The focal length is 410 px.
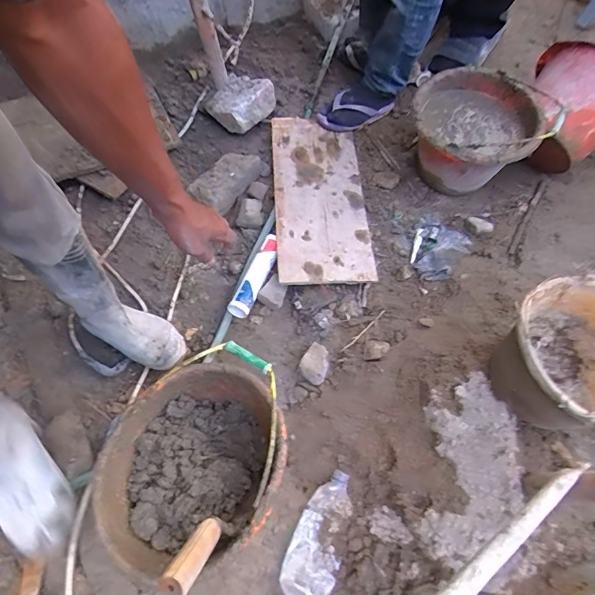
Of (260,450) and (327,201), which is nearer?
(260,450)

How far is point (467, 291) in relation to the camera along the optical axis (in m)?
0.937

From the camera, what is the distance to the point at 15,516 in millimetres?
642

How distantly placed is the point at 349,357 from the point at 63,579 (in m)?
0.665

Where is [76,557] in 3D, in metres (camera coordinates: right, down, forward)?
(-0.397, 0.466, 0.738)

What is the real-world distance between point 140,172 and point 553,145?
907mm

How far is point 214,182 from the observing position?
1.055m

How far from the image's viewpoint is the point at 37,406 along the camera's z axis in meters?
0.868

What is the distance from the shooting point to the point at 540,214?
3.366 ft

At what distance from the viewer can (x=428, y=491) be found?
2.275 feet

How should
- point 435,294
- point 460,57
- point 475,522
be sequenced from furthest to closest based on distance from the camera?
1. point 460,57
2. point 435,294
3. point 475,522

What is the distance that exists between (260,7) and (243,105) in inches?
18.11

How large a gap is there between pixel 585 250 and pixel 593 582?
682mm

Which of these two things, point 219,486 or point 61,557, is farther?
point 61,557

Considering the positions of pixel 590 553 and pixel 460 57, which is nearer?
pixel 590 553

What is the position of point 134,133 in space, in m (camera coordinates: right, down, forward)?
(-0.157, -0.158, 0.397)

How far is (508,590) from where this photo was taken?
61.8 cm

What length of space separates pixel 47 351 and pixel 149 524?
0.509 metres

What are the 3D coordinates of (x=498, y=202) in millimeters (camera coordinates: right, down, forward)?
(521, -245, 1067)

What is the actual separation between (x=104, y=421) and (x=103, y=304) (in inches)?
10.47

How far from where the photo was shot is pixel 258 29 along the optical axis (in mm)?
1360

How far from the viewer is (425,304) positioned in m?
0.946

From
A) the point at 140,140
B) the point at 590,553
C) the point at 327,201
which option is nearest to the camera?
the point at 140,140
